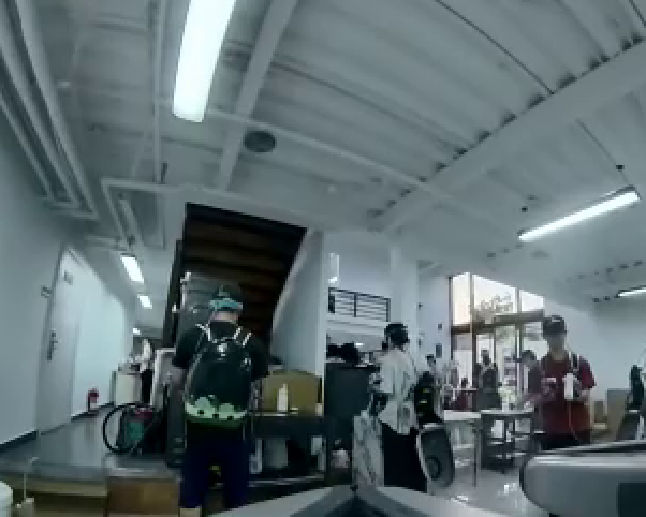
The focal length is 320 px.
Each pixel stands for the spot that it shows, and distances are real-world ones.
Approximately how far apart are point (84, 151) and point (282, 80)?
1.84m

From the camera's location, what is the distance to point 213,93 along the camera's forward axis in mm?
2008

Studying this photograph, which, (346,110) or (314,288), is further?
(314,288)

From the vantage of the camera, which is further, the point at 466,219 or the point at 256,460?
the point at 466,219

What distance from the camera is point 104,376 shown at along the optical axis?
187.79 inches

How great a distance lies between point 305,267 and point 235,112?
1948 millimetres

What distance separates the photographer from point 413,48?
65.31 inches

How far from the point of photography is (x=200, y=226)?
321.1 cm

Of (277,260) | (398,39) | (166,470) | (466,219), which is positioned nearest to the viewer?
(398,39)

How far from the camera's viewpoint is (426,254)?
142.84 inches

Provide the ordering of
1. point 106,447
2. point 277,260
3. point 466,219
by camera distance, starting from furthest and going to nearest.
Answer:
point 277,260 > point 466,219 > point 106,447

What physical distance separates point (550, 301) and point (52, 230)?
622.4 cm

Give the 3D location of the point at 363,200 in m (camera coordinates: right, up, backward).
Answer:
(0.395, 0.578, -3.211)

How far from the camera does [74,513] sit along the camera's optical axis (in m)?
1.35

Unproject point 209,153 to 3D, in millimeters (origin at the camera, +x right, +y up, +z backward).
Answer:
(-916, 870, -2601)

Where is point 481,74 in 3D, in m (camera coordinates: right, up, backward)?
(0.903, 1.133, -1.734)

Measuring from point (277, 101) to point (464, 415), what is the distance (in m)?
3.31

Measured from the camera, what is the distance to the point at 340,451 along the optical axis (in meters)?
2.58

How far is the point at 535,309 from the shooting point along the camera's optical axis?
3.99 meters

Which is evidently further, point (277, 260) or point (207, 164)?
point (277, 260)

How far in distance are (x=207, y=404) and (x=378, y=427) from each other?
1490 mm

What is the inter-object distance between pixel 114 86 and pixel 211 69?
957 mm

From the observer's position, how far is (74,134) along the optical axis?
7.307ft
